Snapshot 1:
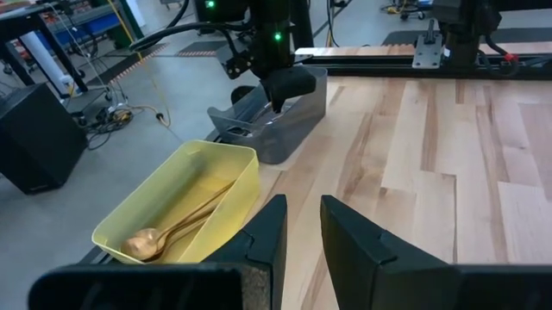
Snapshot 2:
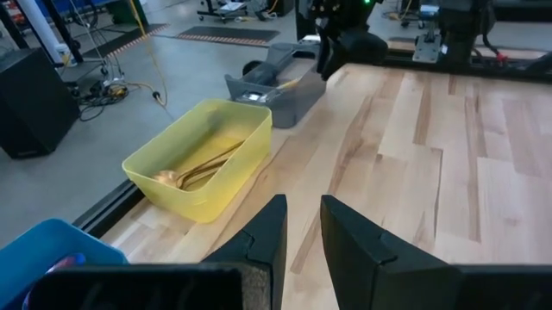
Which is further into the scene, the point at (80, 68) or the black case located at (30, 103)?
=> point at (80, 68)
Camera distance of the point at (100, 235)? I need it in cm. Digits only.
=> 34.0
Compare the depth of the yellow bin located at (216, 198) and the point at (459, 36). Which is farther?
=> point at (459, 36)
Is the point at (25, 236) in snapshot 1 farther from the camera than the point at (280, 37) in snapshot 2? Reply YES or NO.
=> NO
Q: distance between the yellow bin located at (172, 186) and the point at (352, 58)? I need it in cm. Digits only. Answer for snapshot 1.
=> 50.4
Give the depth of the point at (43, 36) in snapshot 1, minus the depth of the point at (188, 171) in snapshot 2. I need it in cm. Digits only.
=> 221.1
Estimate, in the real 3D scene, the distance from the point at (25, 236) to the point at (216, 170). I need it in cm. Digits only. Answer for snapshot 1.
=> 193.1
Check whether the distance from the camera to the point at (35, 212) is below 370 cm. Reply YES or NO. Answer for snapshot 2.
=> YES
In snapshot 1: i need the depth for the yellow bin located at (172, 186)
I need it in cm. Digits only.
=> 40.4
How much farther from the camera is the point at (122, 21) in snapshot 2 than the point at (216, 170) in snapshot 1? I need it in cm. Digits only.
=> 373.3
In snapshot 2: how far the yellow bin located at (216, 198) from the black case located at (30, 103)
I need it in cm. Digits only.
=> 220.5
